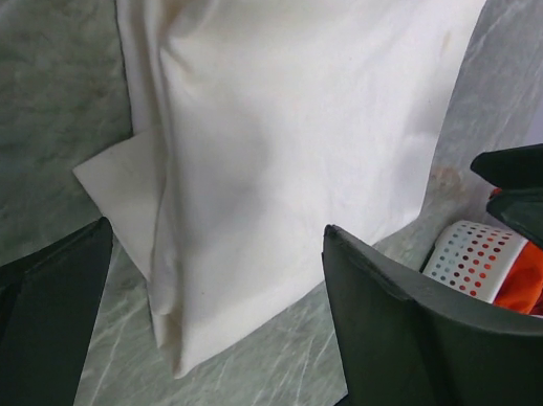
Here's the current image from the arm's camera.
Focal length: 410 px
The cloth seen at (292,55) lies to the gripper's right.
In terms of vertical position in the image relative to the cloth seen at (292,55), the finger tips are further down.
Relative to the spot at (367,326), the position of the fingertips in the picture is higher.
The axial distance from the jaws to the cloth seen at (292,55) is 7.0 cm.
